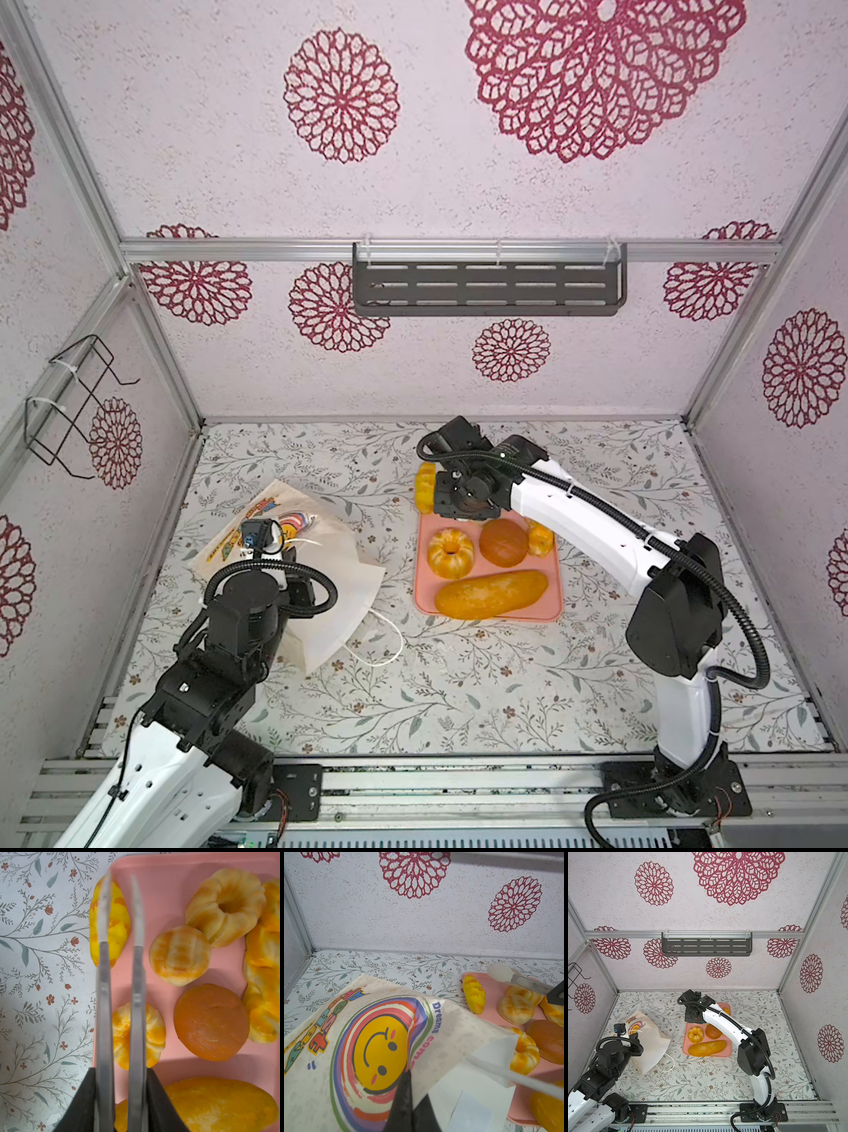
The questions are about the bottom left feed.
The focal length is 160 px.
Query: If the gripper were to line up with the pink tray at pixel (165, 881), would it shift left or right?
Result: right
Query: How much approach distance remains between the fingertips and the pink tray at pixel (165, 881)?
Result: 0.228m
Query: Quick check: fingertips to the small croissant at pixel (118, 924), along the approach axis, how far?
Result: 0.170m
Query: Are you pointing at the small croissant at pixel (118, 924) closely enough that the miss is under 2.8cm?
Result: no
